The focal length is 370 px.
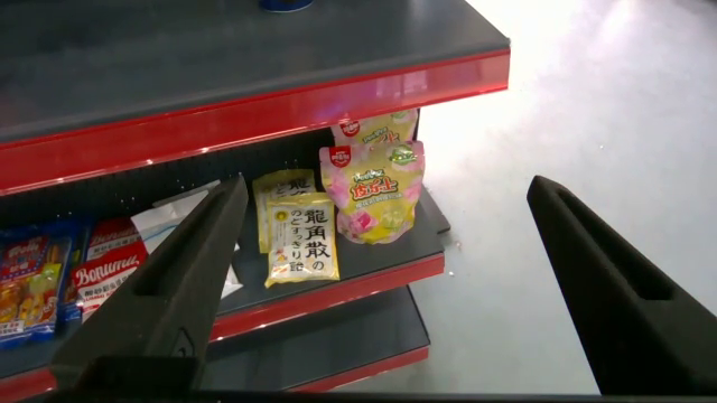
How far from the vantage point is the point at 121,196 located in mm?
750

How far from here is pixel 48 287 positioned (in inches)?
25.24

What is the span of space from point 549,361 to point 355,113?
111.1 cm

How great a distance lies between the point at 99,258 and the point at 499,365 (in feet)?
3.49

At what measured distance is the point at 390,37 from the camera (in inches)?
14.80

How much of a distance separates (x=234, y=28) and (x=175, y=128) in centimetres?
15.4

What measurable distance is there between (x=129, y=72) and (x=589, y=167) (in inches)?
67.34

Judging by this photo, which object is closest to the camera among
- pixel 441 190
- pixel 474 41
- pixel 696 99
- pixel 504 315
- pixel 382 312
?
pixel 474 41

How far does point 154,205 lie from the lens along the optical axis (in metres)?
0.72

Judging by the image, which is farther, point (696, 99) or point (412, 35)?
point (696, 99)

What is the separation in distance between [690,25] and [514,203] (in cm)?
188.1

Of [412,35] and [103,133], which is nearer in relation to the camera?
[103,133]

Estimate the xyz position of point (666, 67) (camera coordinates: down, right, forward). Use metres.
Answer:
(-0.731, 1.639, 1.976)

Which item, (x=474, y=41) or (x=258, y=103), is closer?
(x=258, y=103)

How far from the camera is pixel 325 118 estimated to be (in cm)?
34.7

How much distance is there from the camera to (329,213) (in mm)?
740

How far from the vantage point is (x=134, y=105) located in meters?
0.31

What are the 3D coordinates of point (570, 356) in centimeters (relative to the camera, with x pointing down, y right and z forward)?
(46.6, 64.5, 112.8)

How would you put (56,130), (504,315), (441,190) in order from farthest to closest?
(441,190), (504,315), (56,130)

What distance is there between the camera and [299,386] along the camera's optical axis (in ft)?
3.09

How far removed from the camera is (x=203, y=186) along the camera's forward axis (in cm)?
75.2

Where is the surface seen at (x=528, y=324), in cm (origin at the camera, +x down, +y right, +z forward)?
(38.4, 53.9, 117.9)

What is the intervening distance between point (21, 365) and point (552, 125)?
191.8cm
